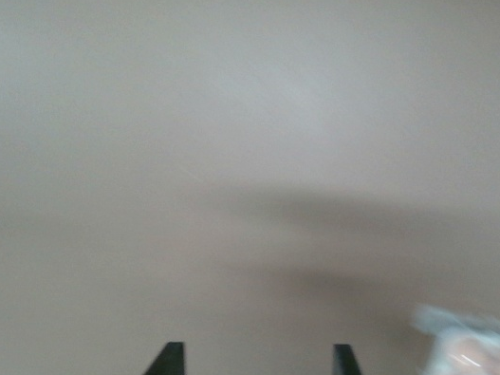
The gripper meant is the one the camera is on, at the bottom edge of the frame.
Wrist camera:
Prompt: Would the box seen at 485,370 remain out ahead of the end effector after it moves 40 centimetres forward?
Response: nope

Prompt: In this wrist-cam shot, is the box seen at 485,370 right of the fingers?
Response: yep

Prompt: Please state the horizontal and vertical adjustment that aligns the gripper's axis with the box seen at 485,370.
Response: right 23.3 centimetres; down 12.3 centimetres

